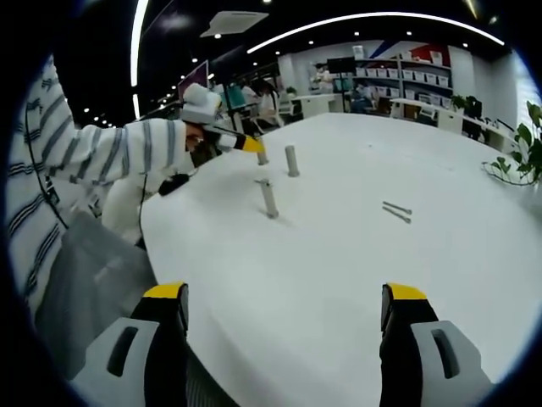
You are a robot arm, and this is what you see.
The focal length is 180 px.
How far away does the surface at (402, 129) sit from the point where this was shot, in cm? About 59 centimeters
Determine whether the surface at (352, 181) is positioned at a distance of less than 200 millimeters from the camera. No
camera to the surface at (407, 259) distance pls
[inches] About 7 inches
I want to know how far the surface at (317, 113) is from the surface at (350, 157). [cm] About 321 centimeters
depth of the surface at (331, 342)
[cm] About 12 centimeters
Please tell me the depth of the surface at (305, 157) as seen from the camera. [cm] About 46 centimeters
